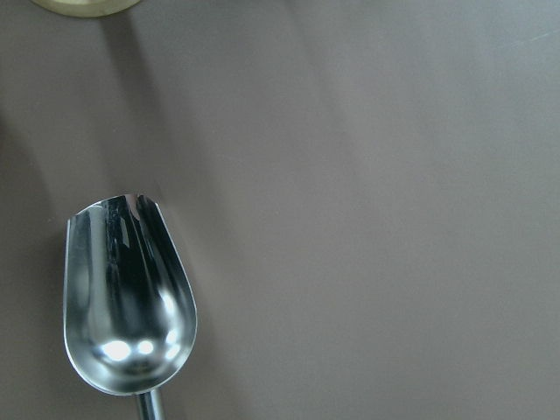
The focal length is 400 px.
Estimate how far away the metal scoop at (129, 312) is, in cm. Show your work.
Physical span ≈ 14.8 cm
Edge pixels: (129, 195), (129, 394)
Apparent span = 394 - 195 = 199 px
Distance from the camera = focal length * physical span / apparent span = 400 * 14.8 / 199 = 29.7 cm
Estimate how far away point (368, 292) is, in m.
0.35
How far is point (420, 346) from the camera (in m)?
0.35
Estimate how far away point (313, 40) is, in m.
0.34
